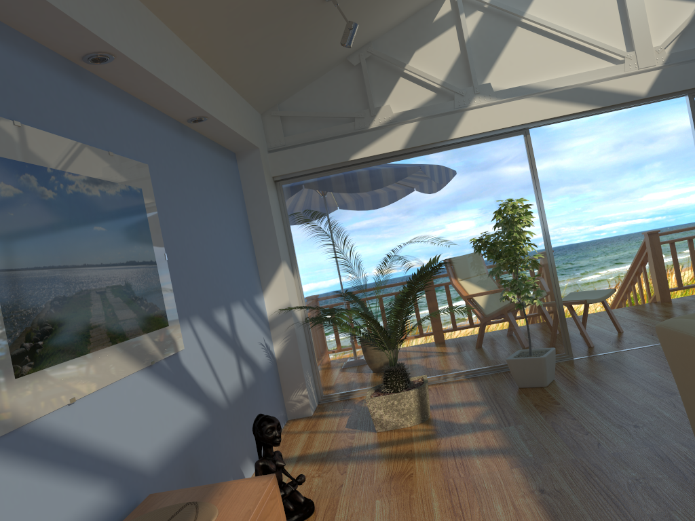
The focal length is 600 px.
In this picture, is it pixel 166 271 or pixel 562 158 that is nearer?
pixel 166 271

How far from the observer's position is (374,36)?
16.5ft

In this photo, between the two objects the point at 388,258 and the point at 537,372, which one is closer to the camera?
the point at 537,372

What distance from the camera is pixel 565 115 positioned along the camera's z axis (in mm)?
4949

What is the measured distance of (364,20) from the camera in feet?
15.0

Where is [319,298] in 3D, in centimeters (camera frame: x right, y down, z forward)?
(-25, 33, 525)

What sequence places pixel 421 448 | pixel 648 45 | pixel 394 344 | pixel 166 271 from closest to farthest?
pixel 166 271
pixel 421 448
pixel 394 344
pixel 648 45

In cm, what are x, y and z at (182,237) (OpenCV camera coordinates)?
(-91, -13, 330)

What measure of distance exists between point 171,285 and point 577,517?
2.09m

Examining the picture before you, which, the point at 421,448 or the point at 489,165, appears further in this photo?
the point at 489,165

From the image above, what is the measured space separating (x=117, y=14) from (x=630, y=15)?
4151 mm

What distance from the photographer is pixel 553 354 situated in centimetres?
447

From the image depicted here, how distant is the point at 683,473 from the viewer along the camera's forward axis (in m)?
2.62

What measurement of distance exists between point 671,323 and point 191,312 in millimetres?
2336

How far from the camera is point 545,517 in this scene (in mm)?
2471

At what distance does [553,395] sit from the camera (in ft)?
13.5

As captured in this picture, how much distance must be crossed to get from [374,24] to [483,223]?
6.08ft

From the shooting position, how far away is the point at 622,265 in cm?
1119

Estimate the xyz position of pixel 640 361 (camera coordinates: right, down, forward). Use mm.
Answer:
(2212, 766, 4546)

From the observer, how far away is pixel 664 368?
14.0 ft

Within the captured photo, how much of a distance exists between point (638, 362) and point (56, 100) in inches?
167

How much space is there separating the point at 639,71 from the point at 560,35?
2.27 ft

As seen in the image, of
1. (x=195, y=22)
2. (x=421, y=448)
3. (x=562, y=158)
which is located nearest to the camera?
(x=195, y=22)
